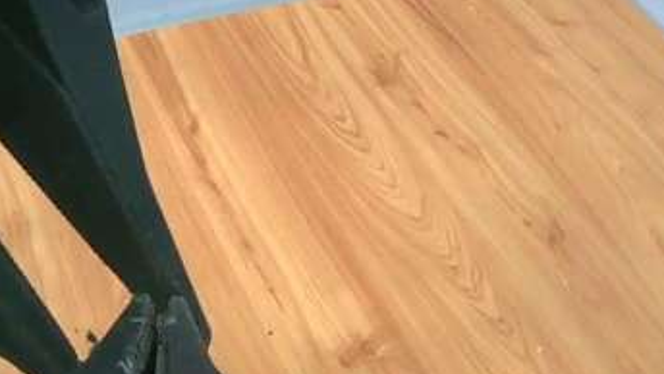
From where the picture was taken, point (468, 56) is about 0.729 meters away.
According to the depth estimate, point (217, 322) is 0.513 meters from the camera.
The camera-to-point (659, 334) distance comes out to 0.583 meters.
